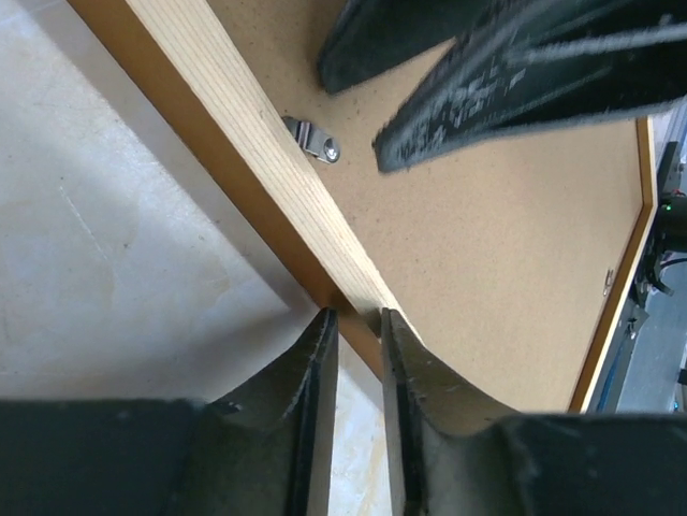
the small metal clip at [313, 138] depth estimate:
14 cm
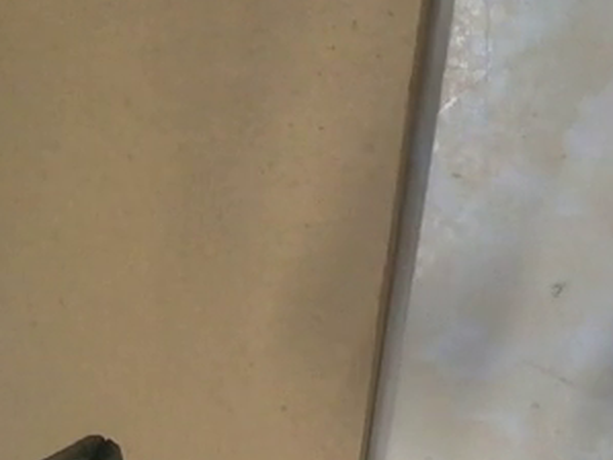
the point at [333, 438] depth estimate:
18 cm
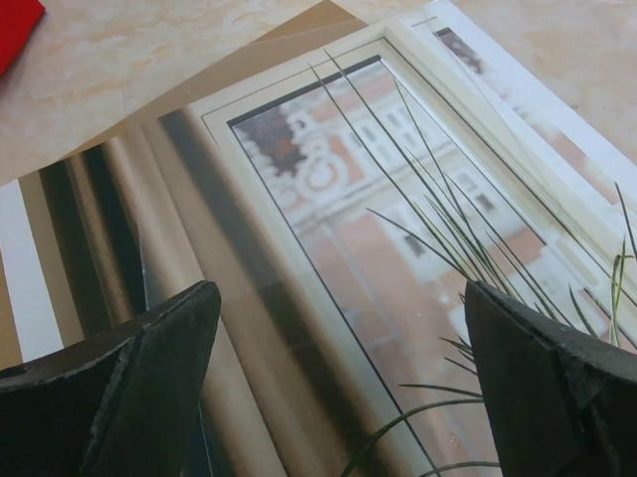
the point at [130, 333] depth estimate:
10 cm
